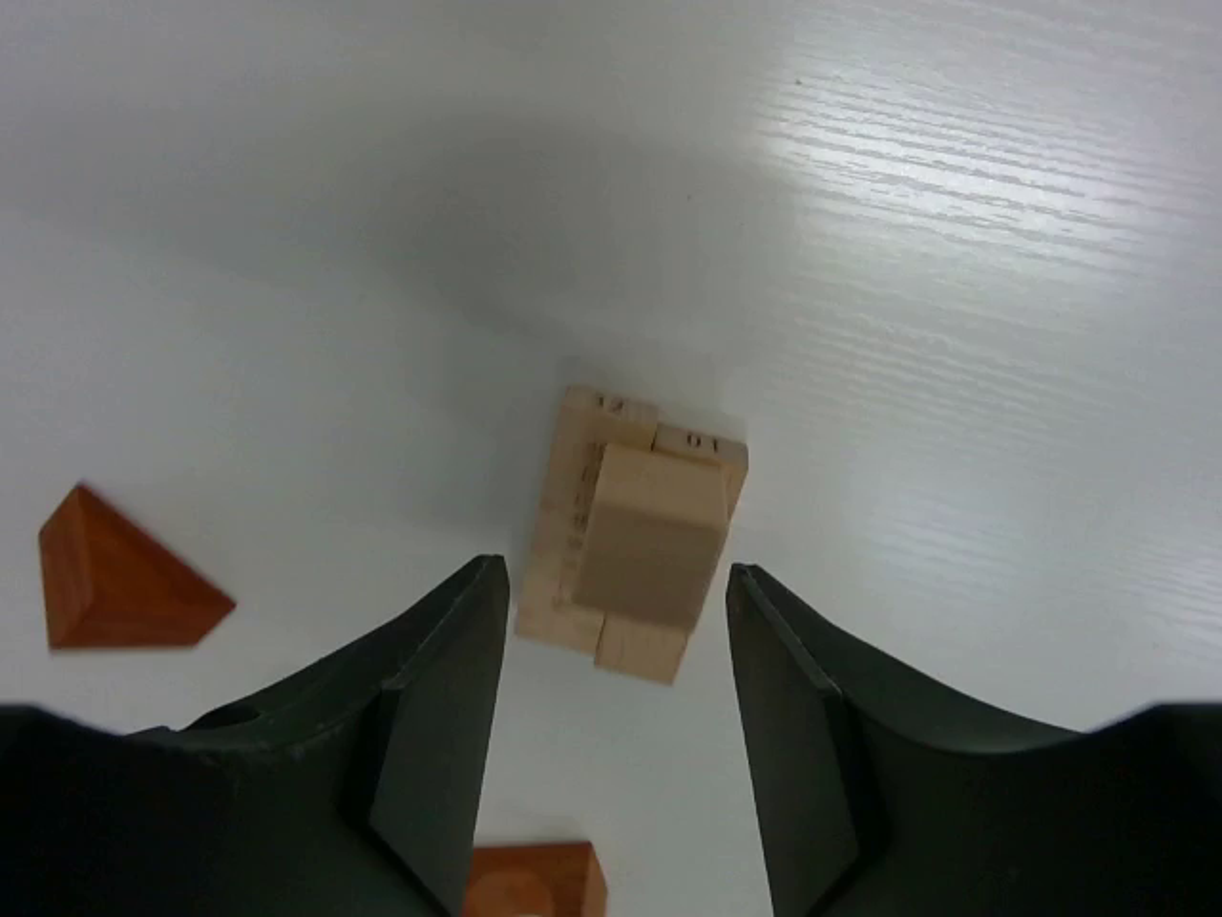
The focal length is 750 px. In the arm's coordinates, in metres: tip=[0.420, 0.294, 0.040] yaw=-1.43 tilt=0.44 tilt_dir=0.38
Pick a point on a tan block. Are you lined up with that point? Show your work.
Tan block: pixel (634, 648)
Going straight down, the gripper lands at: (618, 540)
Gap right in the picture: about 0.000 m
Gap up in the picture: about -0.054 m
Picture right, in the arm's axes = (cos(yaw), sin(yaw)) = (cos(-1.43), sin(-1.43)) = (0.140, -0.990)
Picture up, in the arm's axes = (-sin(yaw), cos(yaw)) = (0.990, 0.140)
Move = gap right * picture right + gap up * picture up = 0.000 * (0.140, -0.990) + (-0.054) * (0.990, 0.140) = (-0.053, -0.008) m
Goal = tip + move = (0.420, 0.294) + (-0.053, -0.008) = (0.367, 0.286) m
Length of the move = sqrt((-0.053)^2 + (-0.008)^2) = 0.054 m
Lined up (within 0.02 m)? 0.054 >= 0.02, so no
